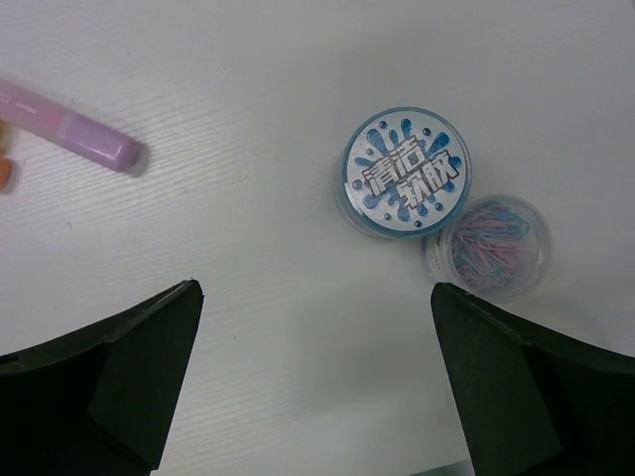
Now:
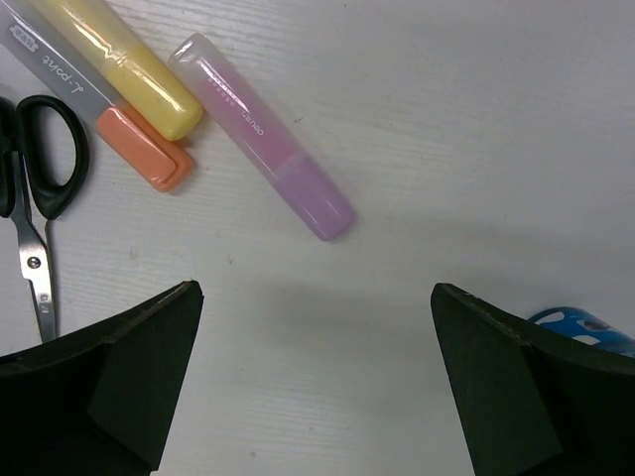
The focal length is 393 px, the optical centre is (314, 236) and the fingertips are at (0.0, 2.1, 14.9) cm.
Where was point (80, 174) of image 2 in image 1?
out of view
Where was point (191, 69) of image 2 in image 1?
out of view
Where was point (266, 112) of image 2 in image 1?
[31, 95]
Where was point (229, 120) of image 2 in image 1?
[12, 114]
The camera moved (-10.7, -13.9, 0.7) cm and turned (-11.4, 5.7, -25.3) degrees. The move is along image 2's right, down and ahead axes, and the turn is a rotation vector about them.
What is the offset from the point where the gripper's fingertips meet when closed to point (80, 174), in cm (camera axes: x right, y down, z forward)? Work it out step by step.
Same point in image 1: out of view, so can't triangulate
Depth ≈ 19.6 cm
Right of the camera ≈ -11.8 cm
Down from the camera ≈ -3.2 cm
From the fingertips = (right, down, depth) - fingertips = (-11.8, -3.2, 19.6) - (0.0, 2.1, 14.9) = (-11.8, -5.3, 4.7) cm
Between the fingers? no
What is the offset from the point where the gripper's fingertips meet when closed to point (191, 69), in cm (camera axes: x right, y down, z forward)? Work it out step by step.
Same point in image 1: out of view, so can't triangulate
Depth ≈ 18.2 cm
Right of the camera = (x - centre x) × depth / focal length = (191 - 314) × 18.2 / 393 = -5.7 cm
Down from the camera = (y - centre y) × depth / focal length = (69 - 236) × 18.2 / 393 = -7.7 cm
From the fingertips = (right, down, depth) - fingertips = (-5.7, -7.7, 18.2) - (0.0, 2.1, 14.9) = (-5.7, -9.8, 3.3) cm
Between the fingers? no
